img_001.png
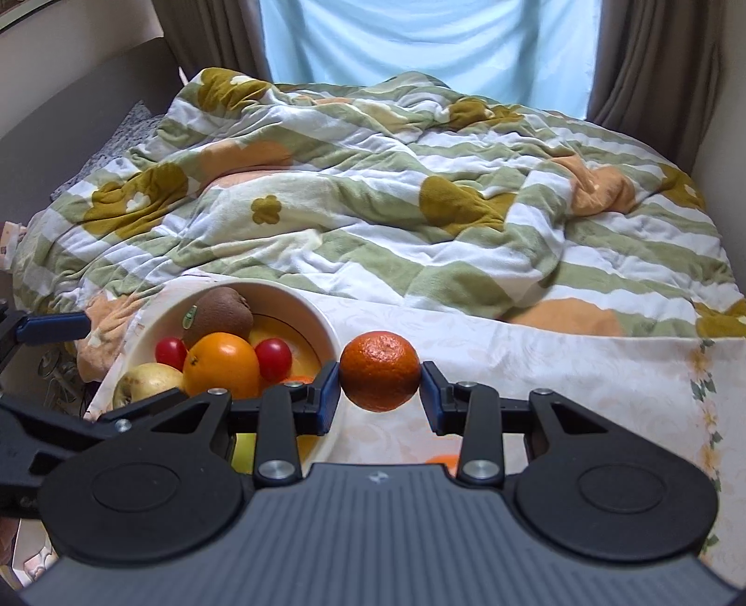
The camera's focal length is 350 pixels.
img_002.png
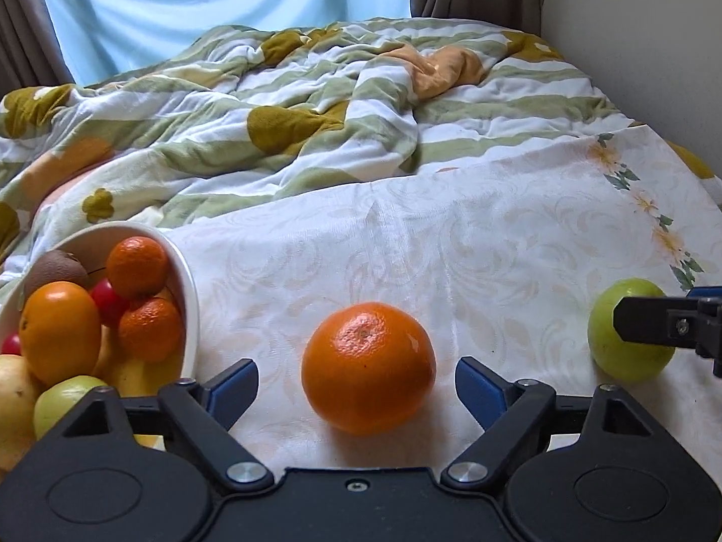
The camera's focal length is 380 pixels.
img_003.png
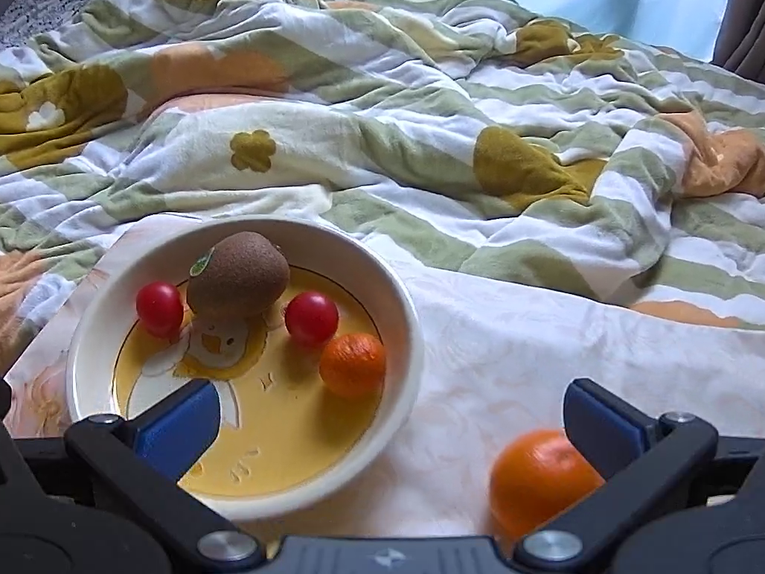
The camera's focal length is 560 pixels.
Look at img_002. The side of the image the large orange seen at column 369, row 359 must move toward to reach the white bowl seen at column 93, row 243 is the left.
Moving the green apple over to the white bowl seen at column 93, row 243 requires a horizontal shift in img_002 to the left.
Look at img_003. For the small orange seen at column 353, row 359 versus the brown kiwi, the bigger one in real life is the brown kiwi.
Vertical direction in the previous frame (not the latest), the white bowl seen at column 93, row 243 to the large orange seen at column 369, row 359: down.
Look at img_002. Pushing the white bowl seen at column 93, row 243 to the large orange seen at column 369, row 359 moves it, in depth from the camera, closer
